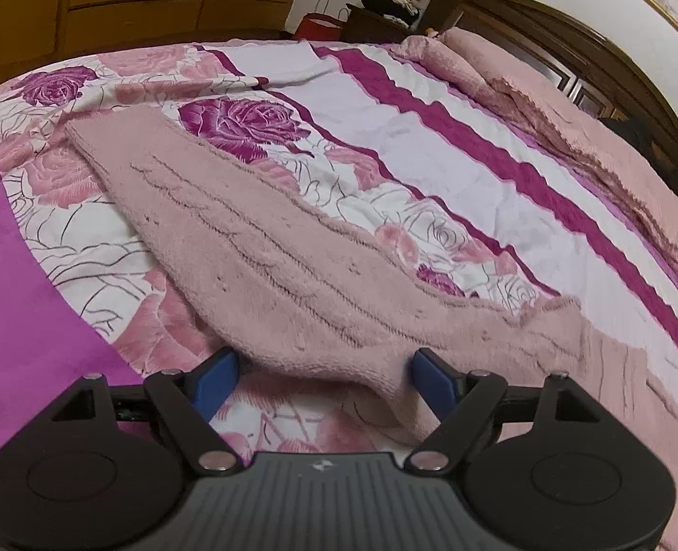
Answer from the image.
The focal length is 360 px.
- What's farther from the viewpoint: the spot at [192, 187] or the spot at [287, 119]? Reply in plain English.
- Checking the spot at [192, 187] against the spot at [287, 119], the farther from the camera turns out to be the spot at [287, 119].
- Does the camera see the spot at [483, 9] at a greater distance than the spot at [336, 366]? Answer yes or no.
- yes
- How far into the scene is the spot at [447, 283], counting from the camera? Give it in millimeters. Reply in plain English.
- The spot at [447, 283] lies at roughly 248 mm from the camera.
- Estimate depth: the spot at [306, 240]. Give it in millimeters. Reply in plain English.
- Along the camera's viewing axis, the spot at [306, 240] is 208 mm out.
- How far back from the lens is the spot at [486, 214]? Give it in millimeters. Reply in plain English.
- Judging by eye, the spot at [486, 214] is 346 mm from the camera.
- Measure how far the spot at [486, 214] and the spot at [483, 9] are from each other. Give it in millimeters. Reply in plain English.
- The spot at [483, 9] lies at a distance from the spot at [486, 214] of about 1900 mm.
